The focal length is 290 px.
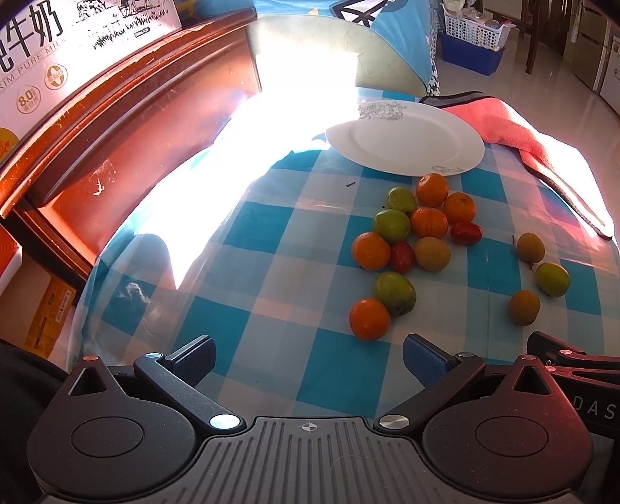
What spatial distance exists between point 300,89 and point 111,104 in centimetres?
35.1

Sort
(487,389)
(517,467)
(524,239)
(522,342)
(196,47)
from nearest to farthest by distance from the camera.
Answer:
(517,467) < (487,389) < (522,342) < (524,239) < (196,47)

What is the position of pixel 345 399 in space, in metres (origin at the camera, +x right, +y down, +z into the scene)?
(0.024, 0.090, 0.184)

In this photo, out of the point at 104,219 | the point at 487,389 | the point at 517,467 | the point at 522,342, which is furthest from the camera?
the point at 104,219

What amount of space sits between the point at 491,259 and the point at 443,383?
0.20 metres

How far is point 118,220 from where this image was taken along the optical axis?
10.85 inches

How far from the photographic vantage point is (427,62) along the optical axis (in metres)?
0.37

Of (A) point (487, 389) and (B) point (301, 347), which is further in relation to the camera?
(B) point (301, 347)

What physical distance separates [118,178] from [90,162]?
1.77 inches

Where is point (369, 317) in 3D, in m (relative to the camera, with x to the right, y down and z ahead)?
(0.039, 0.033, 0.189)

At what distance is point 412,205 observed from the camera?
0.24 meters

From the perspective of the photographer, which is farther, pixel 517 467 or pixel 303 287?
pixel 303 287

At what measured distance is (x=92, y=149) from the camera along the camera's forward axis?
0.694ft

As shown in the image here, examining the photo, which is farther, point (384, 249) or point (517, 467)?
point (384, 249)

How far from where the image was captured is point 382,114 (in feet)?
1.22

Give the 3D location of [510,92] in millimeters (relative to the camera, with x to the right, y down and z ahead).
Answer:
(1117, -983, 1105)

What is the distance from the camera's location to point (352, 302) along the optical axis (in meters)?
0.22

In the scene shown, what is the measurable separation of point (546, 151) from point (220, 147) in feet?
1.46

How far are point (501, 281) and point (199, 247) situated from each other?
0.934 feet

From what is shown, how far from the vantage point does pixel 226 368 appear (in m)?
0.21

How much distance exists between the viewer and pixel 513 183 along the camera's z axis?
275 millimetres

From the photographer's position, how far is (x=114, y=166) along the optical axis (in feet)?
0.82

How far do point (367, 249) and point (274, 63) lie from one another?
444mm
